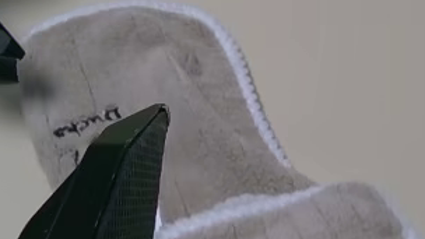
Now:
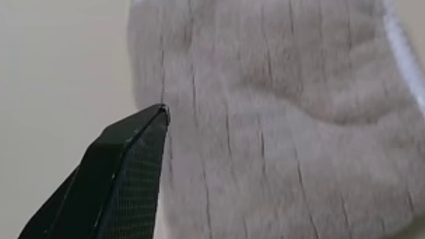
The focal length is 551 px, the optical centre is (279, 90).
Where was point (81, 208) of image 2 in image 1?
on the gripper
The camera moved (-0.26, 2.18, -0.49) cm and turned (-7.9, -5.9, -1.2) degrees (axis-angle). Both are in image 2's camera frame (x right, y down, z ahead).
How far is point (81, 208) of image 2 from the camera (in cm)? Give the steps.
Same point in image 1: it moves with the camera, so can't triangulate
Depth ≈ 8.8 cm
